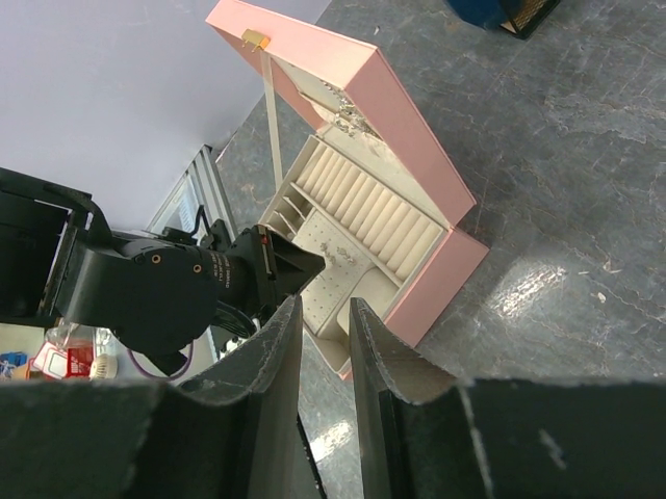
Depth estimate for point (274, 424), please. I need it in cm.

8.6

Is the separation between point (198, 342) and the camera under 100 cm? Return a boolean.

true

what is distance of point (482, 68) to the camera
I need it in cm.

44.1

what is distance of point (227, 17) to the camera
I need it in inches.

13.0

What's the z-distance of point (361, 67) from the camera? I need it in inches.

8.1

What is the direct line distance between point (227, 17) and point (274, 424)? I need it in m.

0.341

